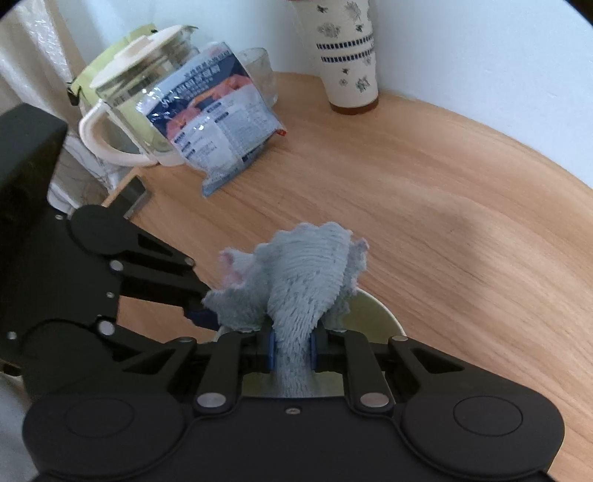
(1) depth from camera for the surface at (421,124)
Report lengths in mm.
Solution: 272 millimeters.
(2) I'd like to know the distance between the surface at (437,161) and the surface at (211,210). Report lengths in mm.
Solution: 259 millimeters.
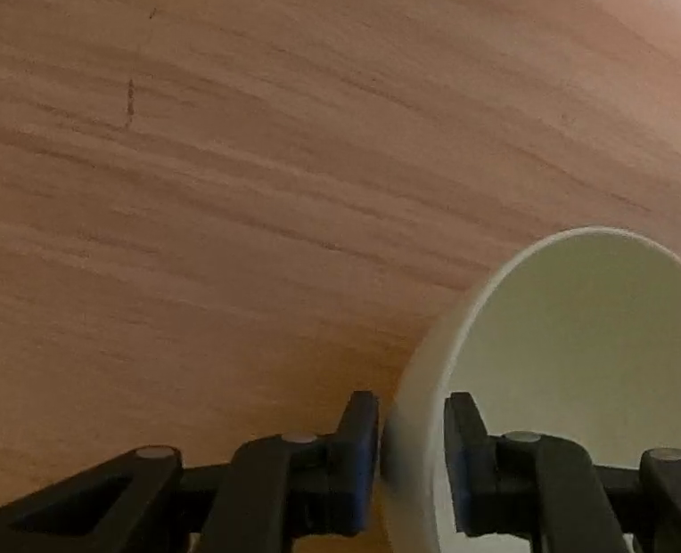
(3) depth from camera for the surface at (536,159)
Report lengths in mm.
Solution: 246 millimeters.
(4) I'd like to know the distance between the surface at (594,508) and the surface at (536,159). Report lengths in mm.
Solution: 192 millimeters.
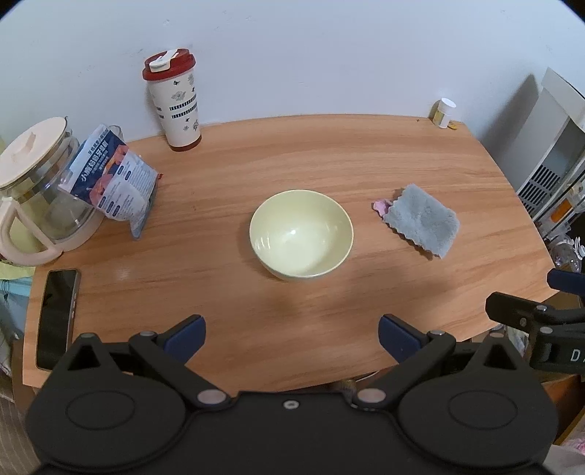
(5) depth from camera for the surface at (190,97)
Report lengths in mm.
Solution: 391 millimeters.
(6) I'd like to know the distance between the surface at (80,239) and the surface at (390,235). Report lengths in mm.
Solution: 507 millimeters.
